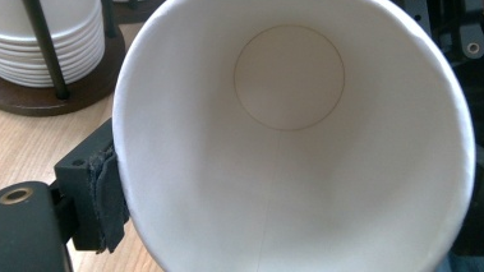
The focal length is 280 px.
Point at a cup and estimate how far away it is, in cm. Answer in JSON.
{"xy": [291, 151], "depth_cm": 12.7}
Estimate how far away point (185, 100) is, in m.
0.10
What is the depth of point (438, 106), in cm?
6.4
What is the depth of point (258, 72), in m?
0.13
